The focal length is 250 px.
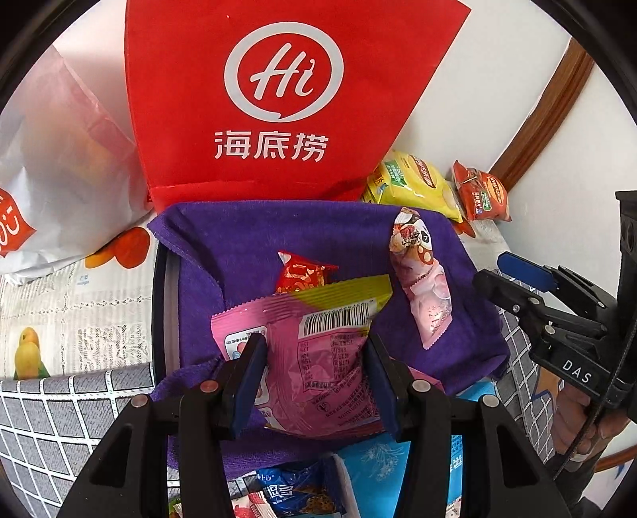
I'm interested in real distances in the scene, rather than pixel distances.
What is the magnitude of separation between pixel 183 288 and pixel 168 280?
0.60 inches

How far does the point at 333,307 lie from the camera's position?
10.6 centimetres

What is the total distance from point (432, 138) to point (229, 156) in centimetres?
36.6

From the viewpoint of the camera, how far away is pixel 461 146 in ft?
1.250

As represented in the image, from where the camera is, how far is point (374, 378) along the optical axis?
0.091m

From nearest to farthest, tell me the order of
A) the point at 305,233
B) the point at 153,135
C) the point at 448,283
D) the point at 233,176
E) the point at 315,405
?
the point at 315,405, the point at 153,135, the point at 233,176, the point at 305,233, the point at 448,283

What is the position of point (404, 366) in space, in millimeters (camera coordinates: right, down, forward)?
(34, 34, 85)

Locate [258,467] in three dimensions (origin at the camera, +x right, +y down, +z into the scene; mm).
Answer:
(-34, 116, 114)

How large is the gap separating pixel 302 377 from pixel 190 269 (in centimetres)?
14.4

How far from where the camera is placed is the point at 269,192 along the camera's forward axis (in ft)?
0.733

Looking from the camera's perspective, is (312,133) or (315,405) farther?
(312,133)

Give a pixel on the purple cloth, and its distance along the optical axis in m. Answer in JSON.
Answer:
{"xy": [247, 238], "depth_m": 0.224}

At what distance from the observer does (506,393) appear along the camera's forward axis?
22.1 cm

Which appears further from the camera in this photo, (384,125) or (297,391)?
(384,125)

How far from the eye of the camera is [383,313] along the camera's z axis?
22.9 centimetres

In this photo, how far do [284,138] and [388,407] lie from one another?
0.195 m

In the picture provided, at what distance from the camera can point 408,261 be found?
22.2 cm

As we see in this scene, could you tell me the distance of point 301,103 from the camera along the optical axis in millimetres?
150
